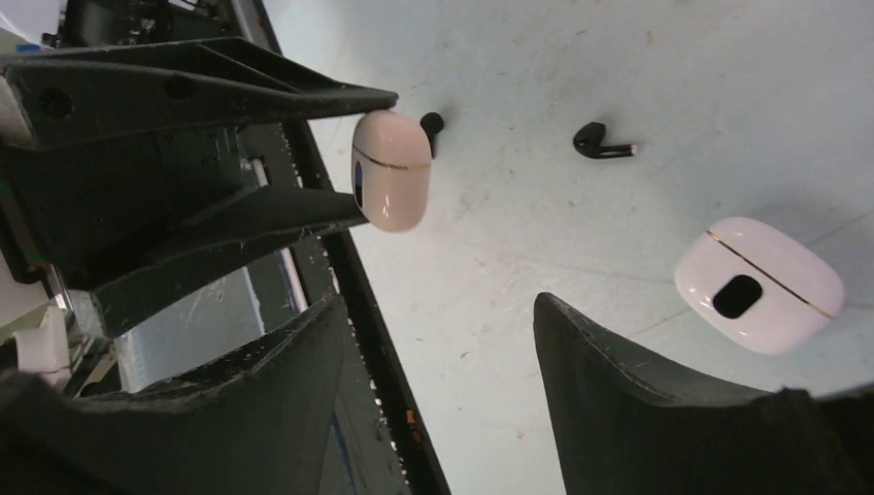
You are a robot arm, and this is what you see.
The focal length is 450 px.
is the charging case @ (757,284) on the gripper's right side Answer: Yes
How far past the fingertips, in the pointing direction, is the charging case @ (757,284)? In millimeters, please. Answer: 17 mm.
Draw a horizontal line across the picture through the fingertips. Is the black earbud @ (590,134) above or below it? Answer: In the picture, the black earbud @ (590,134) is above the fingertips.
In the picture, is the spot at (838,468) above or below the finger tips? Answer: The spot at (838,468) appears below the finger tips in the picture.
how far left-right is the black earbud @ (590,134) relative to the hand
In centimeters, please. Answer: That's 7.7 cm right.
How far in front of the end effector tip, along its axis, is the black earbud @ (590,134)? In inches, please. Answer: 4.2 in along the approach axis.
